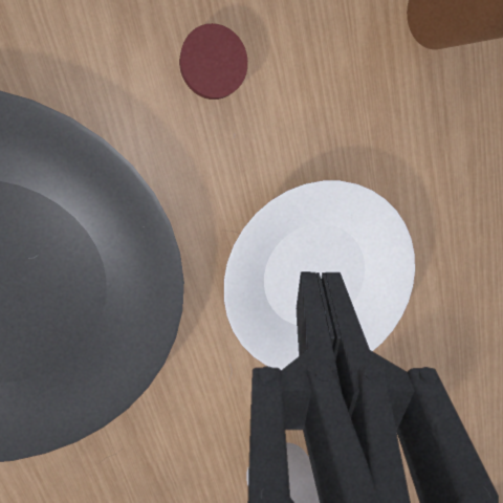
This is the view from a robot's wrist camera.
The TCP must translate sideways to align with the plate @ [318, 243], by 23 mm right.
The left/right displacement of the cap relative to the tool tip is 46 mm left.
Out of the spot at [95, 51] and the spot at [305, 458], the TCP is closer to the spot at [95, 51].
